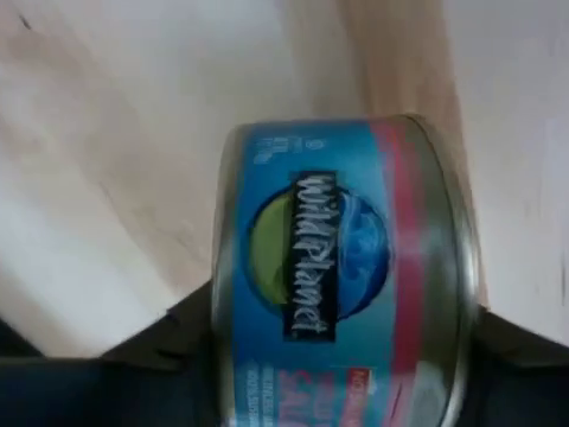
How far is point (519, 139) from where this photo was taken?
122 millimetres

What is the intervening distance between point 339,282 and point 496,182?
0.09m

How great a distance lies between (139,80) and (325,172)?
0.07 meters

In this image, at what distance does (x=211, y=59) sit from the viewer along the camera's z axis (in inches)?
4.39

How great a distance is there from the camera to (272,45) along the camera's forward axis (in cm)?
10.9

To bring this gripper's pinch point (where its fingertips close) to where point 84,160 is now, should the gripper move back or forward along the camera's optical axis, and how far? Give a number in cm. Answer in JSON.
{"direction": "forward", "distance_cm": 2.1}

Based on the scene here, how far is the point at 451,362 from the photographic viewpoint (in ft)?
0.22

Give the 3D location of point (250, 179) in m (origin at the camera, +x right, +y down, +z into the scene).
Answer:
(-0.006, -0.006, 0.073)

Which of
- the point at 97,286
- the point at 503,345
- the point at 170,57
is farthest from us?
the point at 97,286

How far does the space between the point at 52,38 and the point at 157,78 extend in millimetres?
31

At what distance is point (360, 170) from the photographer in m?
0.07

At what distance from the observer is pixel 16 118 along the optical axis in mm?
123

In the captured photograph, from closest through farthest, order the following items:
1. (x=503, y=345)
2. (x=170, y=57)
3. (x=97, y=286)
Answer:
1. (x=503, y=345)
2. (x=170, y=57)
3. (x=97, y=286)

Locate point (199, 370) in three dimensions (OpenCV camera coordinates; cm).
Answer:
(-1.4, 2.6, 6.3)

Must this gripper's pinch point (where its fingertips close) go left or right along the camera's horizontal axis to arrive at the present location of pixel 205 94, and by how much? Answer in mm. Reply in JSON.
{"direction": "left", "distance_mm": 32}

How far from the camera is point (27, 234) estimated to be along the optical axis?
150mm

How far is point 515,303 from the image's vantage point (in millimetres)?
163

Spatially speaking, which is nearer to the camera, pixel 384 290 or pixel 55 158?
pixel 384 290

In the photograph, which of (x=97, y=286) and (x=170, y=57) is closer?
(x=170, y=57)

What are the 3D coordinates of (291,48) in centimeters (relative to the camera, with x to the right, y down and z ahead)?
(0.2, -4.7, 10.9)

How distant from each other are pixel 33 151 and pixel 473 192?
0.15 m

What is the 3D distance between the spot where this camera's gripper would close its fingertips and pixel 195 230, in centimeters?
5.7

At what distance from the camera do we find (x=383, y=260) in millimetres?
66

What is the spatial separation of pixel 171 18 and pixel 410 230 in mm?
87

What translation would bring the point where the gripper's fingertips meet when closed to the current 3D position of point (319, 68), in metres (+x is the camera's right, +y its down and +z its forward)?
(0.002, -0.062, 0.003)

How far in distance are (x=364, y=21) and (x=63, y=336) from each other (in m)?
0.19

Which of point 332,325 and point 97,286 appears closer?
point 332,325
